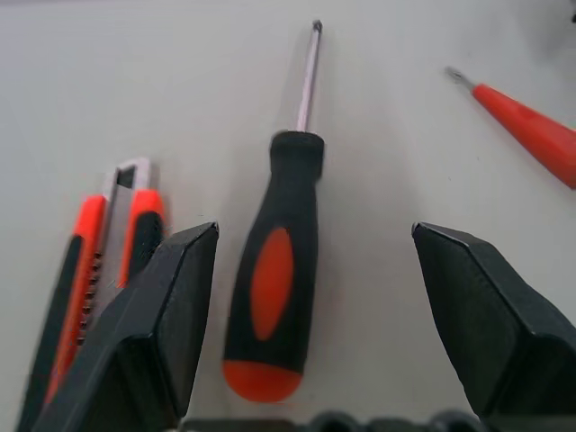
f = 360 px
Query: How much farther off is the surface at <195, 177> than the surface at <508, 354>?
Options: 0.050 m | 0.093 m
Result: 0.093 m
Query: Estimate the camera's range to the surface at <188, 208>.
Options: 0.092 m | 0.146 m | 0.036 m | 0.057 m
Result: 0.146 m
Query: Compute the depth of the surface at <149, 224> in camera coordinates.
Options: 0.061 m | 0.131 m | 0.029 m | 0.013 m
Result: 0.131 m
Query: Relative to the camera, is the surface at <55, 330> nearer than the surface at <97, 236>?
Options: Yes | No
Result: Yes
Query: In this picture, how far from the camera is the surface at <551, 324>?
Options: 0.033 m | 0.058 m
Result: 0.058 m
